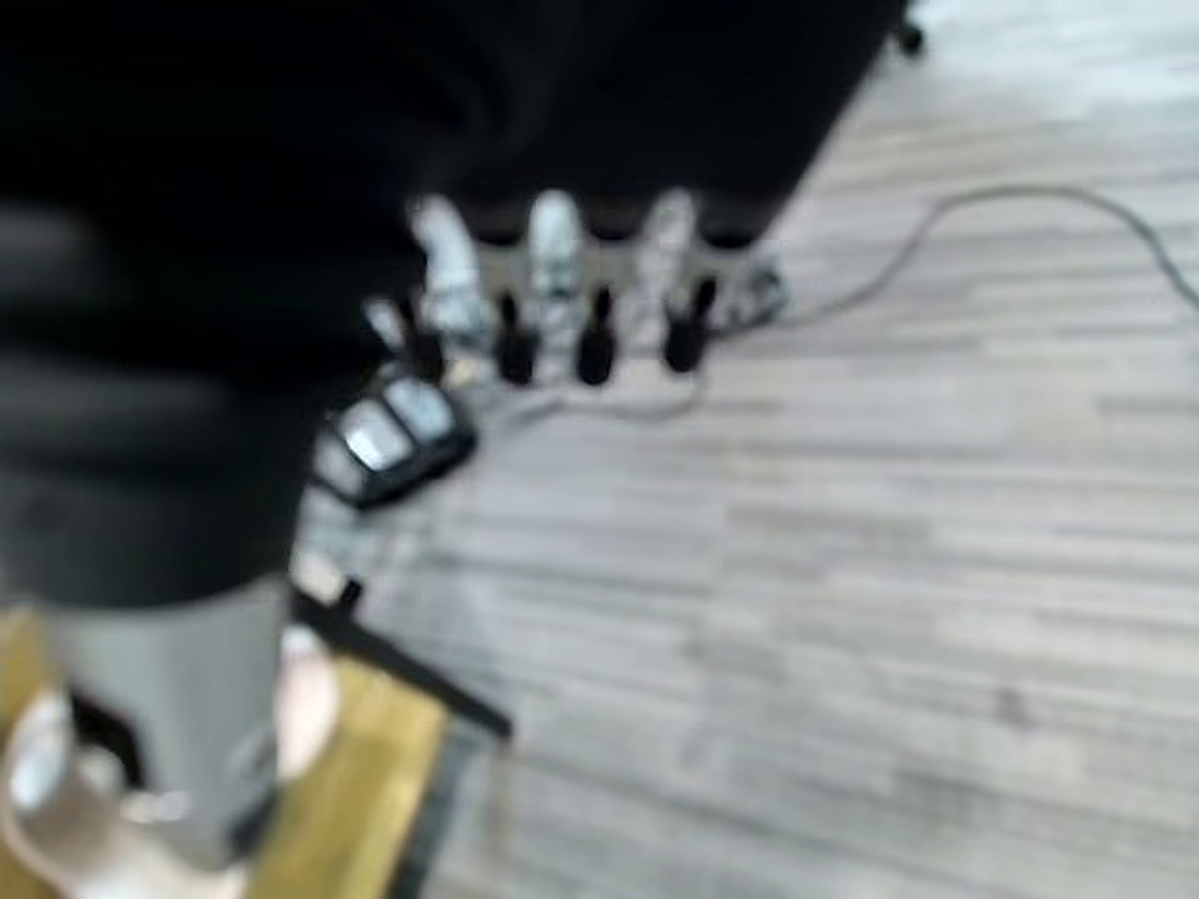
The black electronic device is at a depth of 79.9 cm.
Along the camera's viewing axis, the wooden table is 54.5 cm out.
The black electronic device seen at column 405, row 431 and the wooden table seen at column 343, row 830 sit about 46.3 cm from each other.
